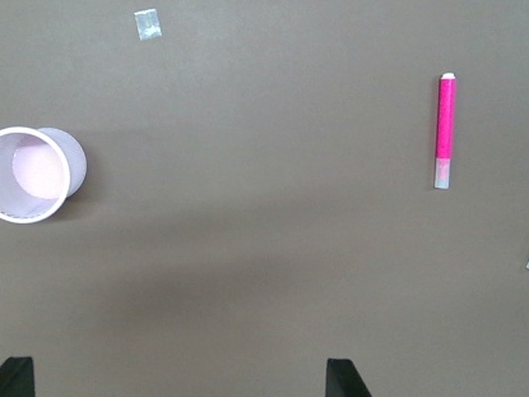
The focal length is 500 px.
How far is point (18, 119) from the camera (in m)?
0.538
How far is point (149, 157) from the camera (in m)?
0.552
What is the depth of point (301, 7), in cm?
53.6
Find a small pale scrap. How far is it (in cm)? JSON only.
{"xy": [148, 23], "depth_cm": 53.0}
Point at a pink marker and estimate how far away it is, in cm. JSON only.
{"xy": [448, 81], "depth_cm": 55.1}
